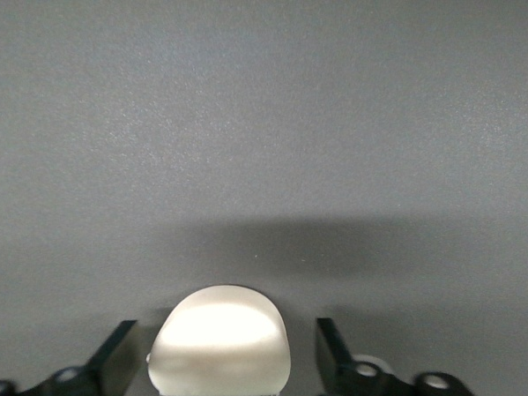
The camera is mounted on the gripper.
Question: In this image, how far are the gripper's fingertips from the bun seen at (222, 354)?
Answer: 1.8 centimeters

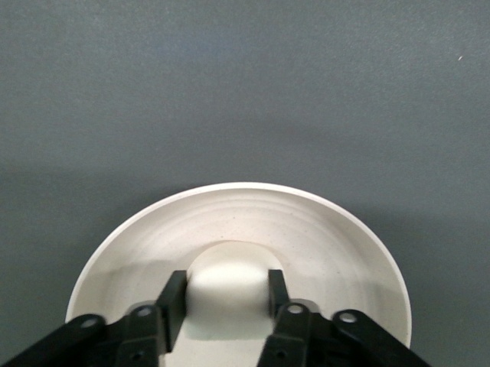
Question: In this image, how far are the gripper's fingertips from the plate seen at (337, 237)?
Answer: 7.1 centimeters

